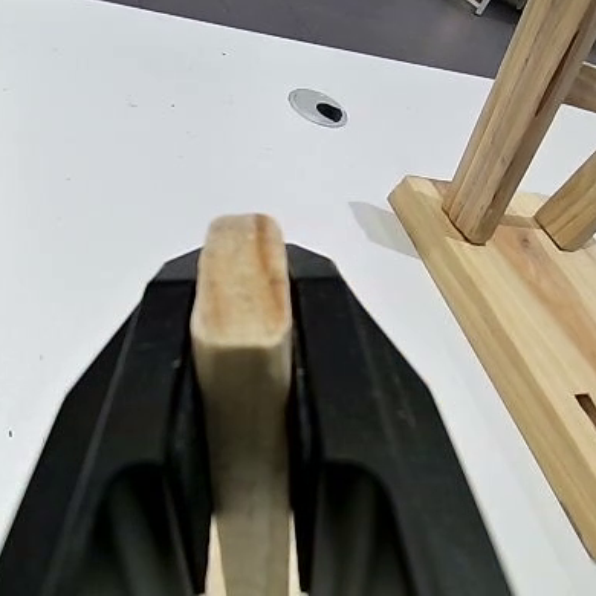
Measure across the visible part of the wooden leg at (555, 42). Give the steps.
Physical size ≈ 3.7 cm
Opposite edges: (519, 25), (585, 57)
Size in the image = sqrt((585 - 519)^2 + (57 - 25)^2) = 73 px
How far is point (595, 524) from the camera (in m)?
0.214
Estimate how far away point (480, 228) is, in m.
0.311
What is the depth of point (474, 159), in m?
0.304
